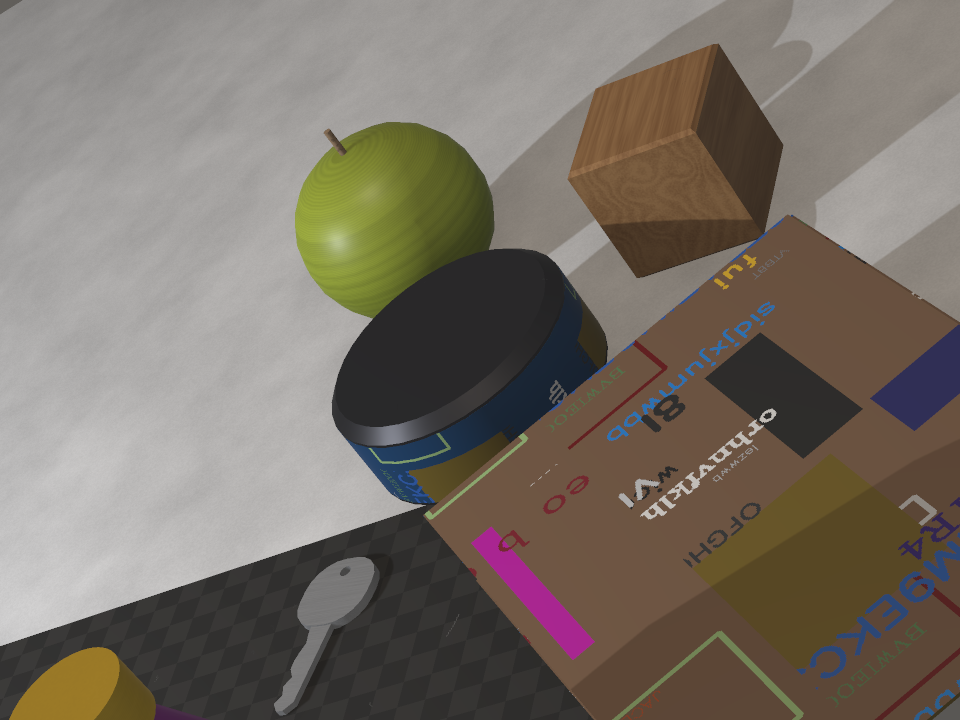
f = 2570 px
Who's farther from the camera here, the key @ (x=325, y=615) or the spot at pixel (x=450, y=127)?
the spot at pixel (x=450, y=127)

If I'm looking through this camera, how far away is the cube @ (x=677, y=162)?
78.8 centimetres

What's the depth to the spot at pixel (x=890, y=20)?
85.6 centimetres

Which is closer to the camera if you compare the spot at pixel (x=331, y=374) and the can @ (x=463, y=369)?
the can @ (x=463, y=369)

What's the z-distance of the spot at pixel (x=90, y=561) from the camera?
89.0 centimetres

